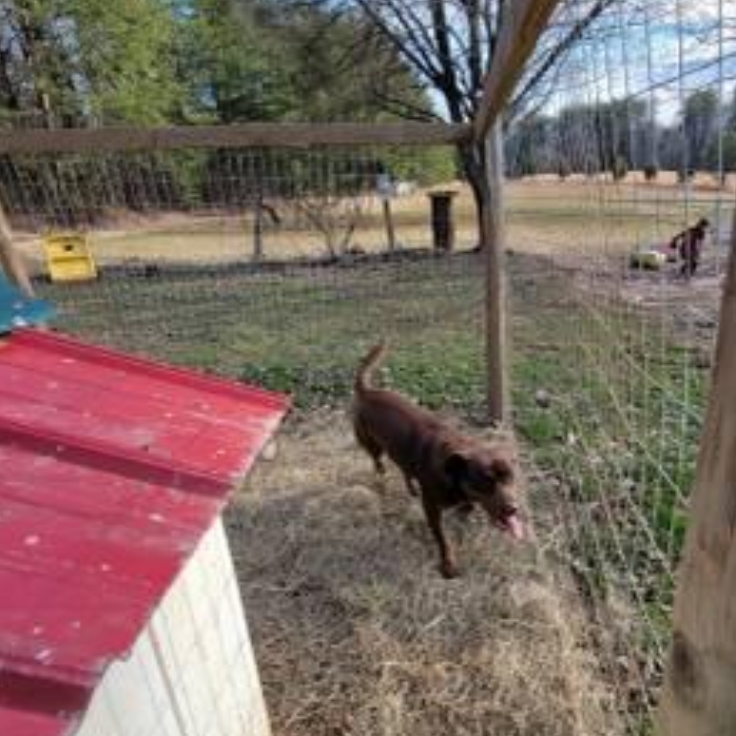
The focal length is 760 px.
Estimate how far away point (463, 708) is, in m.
2.202
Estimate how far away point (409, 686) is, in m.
2.296
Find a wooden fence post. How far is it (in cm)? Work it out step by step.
Pixel: (497, 280)
Endpoints: (494, 124), (500, 423)
Size in the image = sqrt((500 - 494)^2 + (423 - 124)^2) = 299 px
Real size ≈ 140.0 cm
Distance = focal length * real size / size in the image = 760 * 140.0 / 299 = 355.9 cm
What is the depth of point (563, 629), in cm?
243.8
